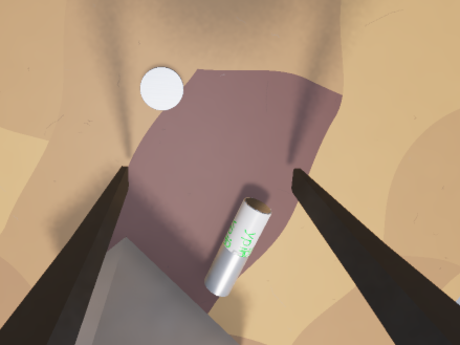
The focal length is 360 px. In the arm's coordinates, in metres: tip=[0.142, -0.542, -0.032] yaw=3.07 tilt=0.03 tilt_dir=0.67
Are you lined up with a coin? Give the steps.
Coin: at (161, 88)
Spot straight below the gripper: (209, 166)
Error right in the image ≈ -0.023 m
Error up in the image ≈ 0.037 m
Image right, in the arm's axes = (cos(yaw), sin(yaw)) = (cos(3.07), sin(3.07)) = (-0.997, 0.072)
Image up, in the arm's axes = (-sin(yaw), cos(yaw)) = (-0.072, -0.997)
Move = error right · image right + error up · image up = -0.023 · (-0.997, 0.072) + 0.037 · (-0.072, -0.997) = (0.020, -0.039) m
New position = tip + move = (0.142, -0.542) + (0.020, -0.039) = (0.162, -0.581) m
Length of the move = √(0.020² + (-0.039)²) = 0.044 m
Lined up (within 0.02 m)? 0.044 ≥ 0.02, so no
